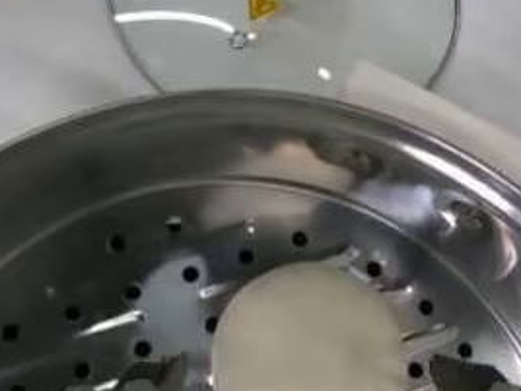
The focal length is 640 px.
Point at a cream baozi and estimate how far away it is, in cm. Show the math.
Position in the image: (310, 343)
Edge pixels: (212, 345), (405, 345)
Apparent size = 405 - 212 = 193 px
True size ~ 7.1 cm
Depth = focal length * true size / apparent size = 640 * 7.1 / 193 = 23.5 cm
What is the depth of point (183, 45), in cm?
48.0
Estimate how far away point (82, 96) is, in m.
0.460
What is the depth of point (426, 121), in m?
0.239
